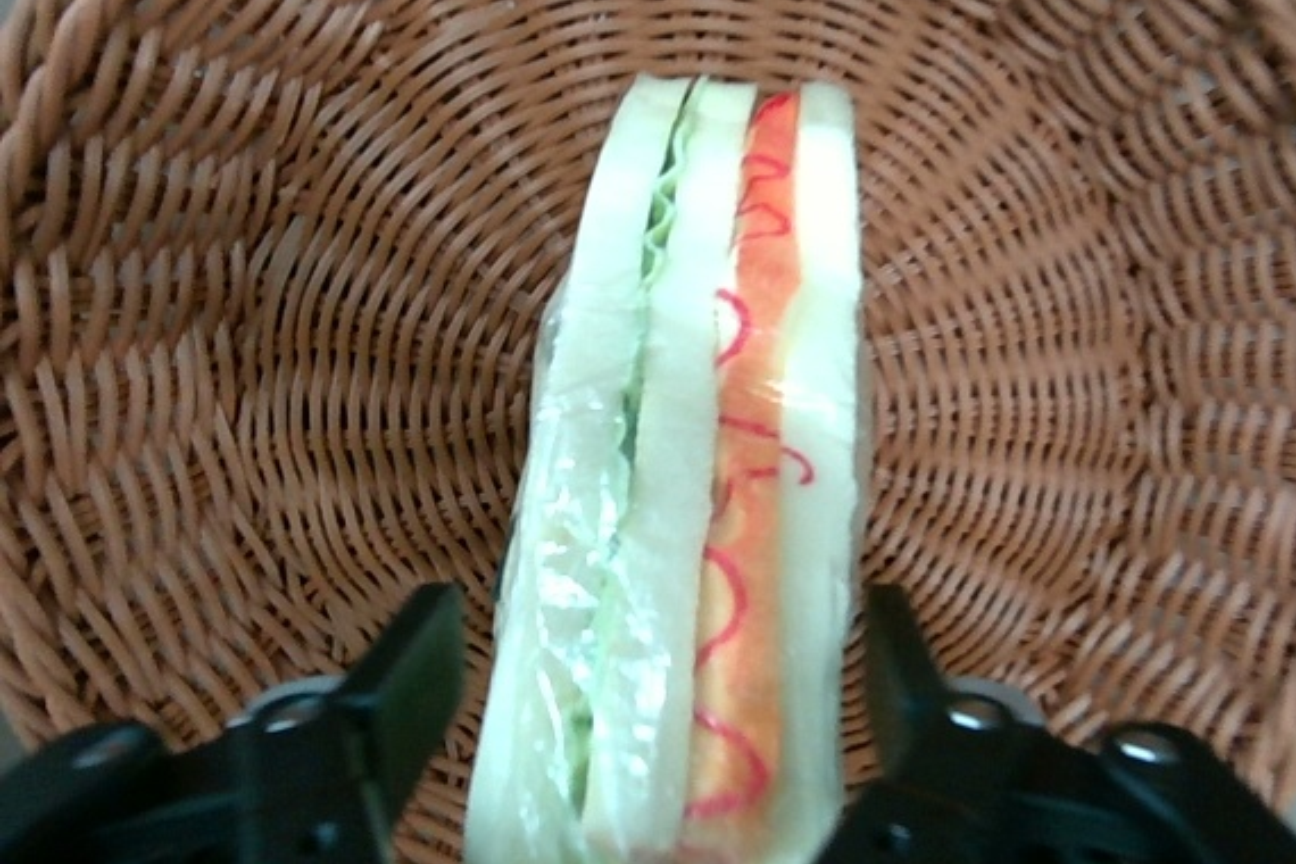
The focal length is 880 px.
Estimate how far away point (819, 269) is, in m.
0.155
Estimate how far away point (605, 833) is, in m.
0.111
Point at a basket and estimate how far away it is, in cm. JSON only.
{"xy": [1092, 228], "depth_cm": 21.4}
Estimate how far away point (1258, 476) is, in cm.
19.6
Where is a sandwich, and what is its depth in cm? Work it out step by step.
Pixel: (683, 526)
Edges: (525, 465), (861, 490)
Size in pixels = sqrt((861 - 525)^2 + (490 - 465)^2) = 337 px
Actual size ≈ 5.3 cm
Distance = focal length * actual size / size in pixels = 880 * 5.3 / 337 = 13.8 cm
